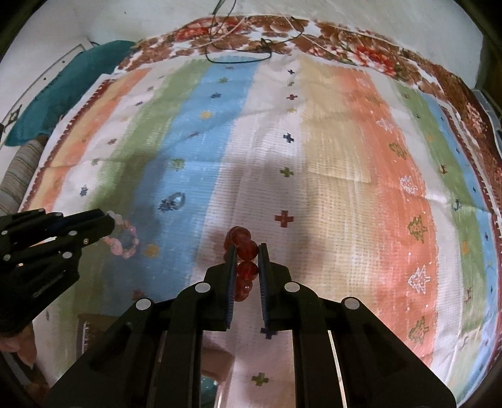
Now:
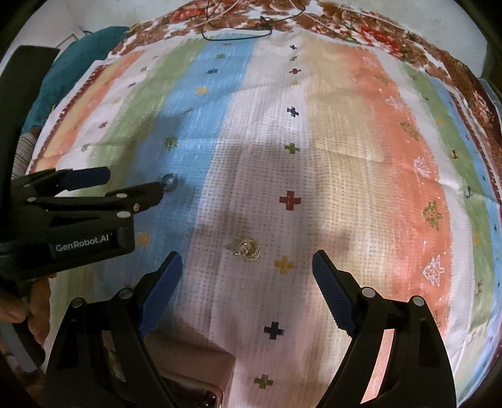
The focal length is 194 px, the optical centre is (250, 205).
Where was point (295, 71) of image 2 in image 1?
[292, 97]
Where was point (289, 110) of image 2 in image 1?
[285, 136]
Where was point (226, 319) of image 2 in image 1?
hidden
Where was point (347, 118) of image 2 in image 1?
[338, 142]
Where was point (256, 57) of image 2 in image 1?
[256, 82]
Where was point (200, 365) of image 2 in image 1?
[203, 364]
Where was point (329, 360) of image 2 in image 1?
hidden
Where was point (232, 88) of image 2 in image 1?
[234, 113]
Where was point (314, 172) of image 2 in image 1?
[305, 193]
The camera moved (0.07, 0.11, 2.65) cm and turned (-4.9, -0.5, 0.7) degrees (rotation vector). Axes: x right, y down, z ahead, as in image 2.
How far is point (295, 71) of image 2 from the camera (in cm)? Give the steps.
Same point in image 1: (292, 97)
Lens distortion: too large to triangulate
Depth ≈ 25.6 cm
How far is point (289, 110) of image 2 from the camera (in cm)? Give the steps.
Same point in image 1: (285, 136)
Lens distortion: too large to triangulate
Depth ≈ 21.6 cm
